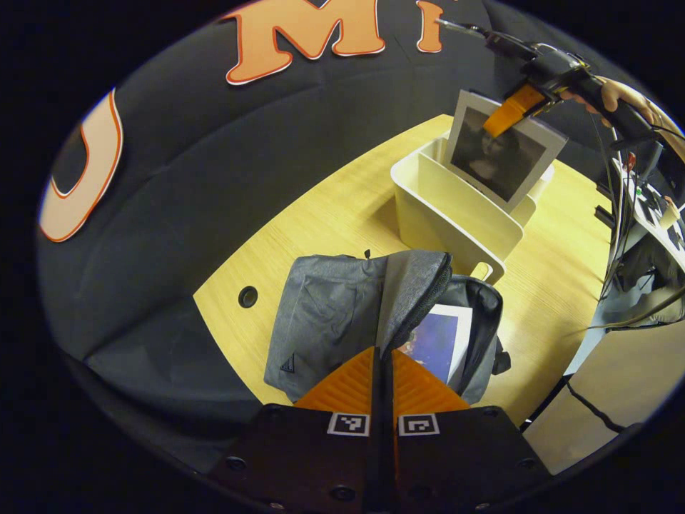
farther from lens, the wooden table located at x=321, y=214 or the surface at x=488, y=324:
the wooden table located at x=321, y=214
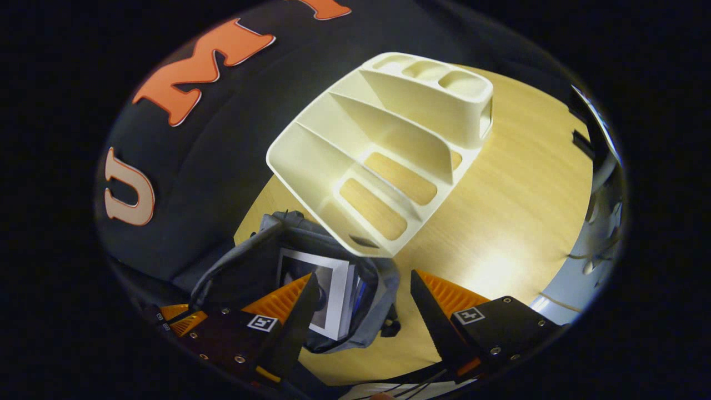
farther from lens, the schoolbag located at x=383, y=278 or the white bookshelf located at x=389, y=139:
the white bookshelf
